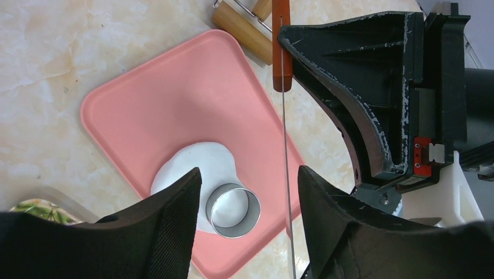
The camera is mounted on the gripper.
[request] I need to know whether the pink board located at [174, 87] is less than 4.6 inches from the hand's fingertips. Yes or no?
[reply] No
